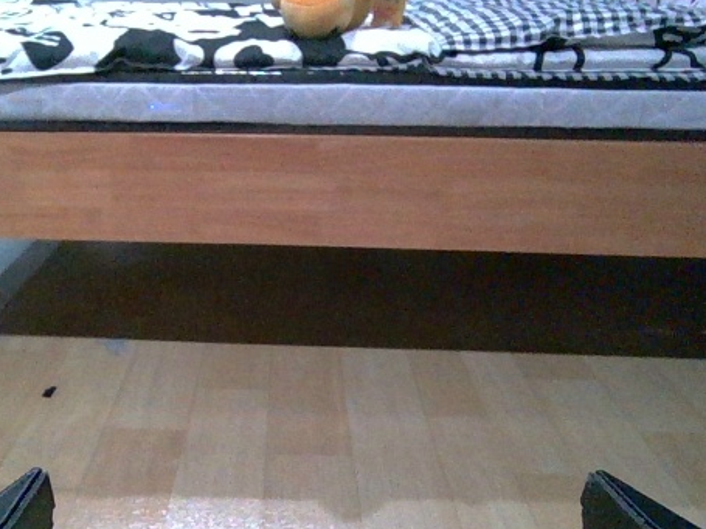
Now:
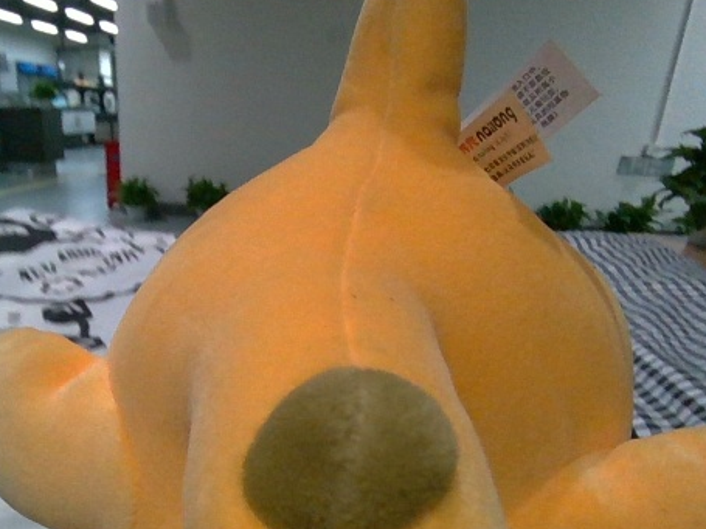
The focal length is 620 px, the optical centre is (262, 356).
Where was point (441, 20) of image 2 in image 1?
out of view
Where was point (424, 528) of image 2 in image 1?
out of view
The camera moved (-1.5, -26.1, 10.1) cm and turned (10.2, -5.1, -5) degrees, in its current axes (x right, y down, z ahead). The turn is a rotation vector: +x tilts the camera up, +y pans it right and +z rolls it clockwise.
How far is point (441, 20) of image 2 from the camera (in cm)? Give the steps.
Match in image 1: out of view, so can't triangulate
Depth by eye ≈ 14.7 cm
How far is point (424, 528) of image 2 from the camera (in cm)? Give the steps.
Match in image 1: out of view, so can't triangulate
Depth by eye ≈ 7.0 cm
